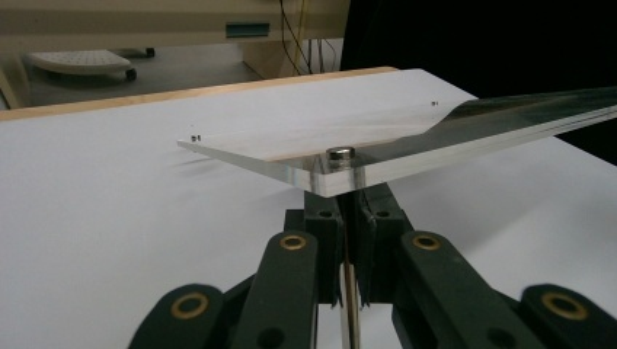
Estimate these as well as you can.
From where the picture was taken, the spot at x=154, y=240 is about 22.2 cm away.
From the lens, the spot at x=92, y=58 is about 148.4 cm away.
Measured from the camera, the spot at x=89, y=114 sits behind the spot at x=412, y=265 by 26.2 cm.
The spot at x=186, y=167 sits 28.6 cm from the camera.
